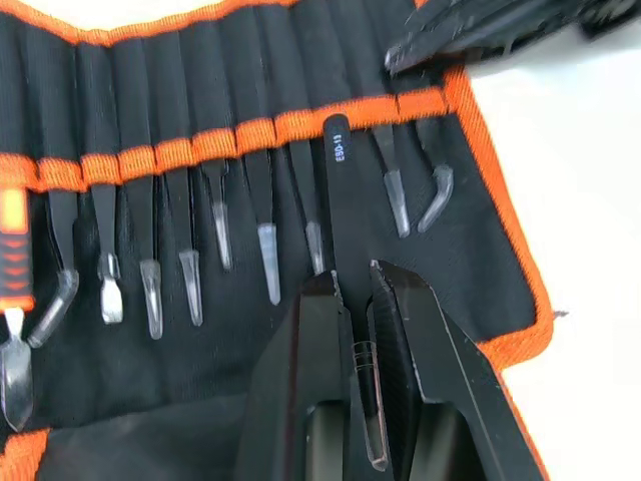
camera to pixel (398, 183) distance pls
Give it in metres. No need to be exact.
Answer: 0.14 m
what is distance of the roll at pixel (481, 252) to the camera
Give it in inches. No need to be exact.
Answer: 5 in
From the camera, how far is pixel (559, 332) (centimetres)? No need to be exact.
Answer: 13 cm
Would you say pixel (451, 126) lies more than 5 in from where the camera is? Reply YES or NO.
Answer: YES
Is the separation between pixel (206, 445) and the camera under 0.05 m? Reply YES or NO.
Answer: NO
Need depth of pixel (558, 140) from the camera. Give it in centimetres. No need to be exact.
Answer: 15 cm
